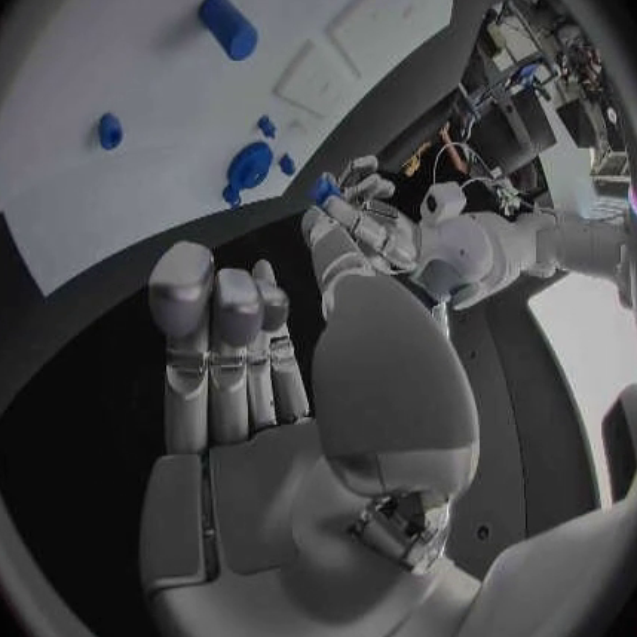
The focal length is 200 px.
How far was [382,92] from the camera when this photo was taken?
251 millimetres

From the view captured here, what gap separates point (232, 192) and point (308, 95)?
13.0 centimetres

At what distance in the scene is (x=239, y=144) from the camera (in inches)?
6.68

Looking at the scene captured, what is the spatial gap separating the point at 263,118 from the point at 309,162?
0.21m

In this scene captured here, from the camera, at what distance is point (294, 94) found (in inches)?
5.72

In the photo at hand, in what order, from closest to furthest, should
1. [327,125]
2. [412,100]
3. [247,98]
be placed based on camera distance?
1. [247,98]
2. [327,125]
3. [412,100]

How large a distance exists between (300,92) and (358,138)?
306 mm

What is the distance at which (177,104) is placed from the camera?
0.08 meters

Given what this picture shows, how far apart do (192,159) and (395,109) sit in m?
0.44

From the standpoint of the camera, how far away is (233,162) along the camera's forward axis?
0.18 meters

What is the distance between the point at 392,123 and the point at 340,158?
0.18m

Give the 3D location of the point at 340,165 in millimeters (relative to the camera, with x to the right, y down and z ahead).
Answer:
(63, -330, 478)

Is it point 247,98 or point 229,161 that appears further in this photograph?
point 229,161

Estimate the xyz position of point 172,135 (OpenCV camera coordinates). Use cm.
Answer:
(-10.9, -10.9, 10.1)

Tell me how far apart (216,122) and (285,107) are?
0.08m

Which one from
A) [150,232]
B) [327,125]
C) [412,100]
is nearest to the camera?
[150,232]

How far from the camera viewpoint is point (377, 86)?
22.9 centimetres

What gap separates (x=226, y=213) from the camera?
287 mm

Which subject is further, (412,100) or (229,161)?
(412,100)

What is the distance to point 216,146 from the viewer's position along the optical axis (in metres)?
0.15

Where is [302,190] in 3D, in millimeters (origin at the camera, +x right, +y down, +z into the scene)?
(-39, -254, 457)

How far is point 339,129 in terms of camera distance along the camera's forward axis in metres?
0.30

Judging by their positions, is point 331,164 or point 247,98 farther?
point 331,164
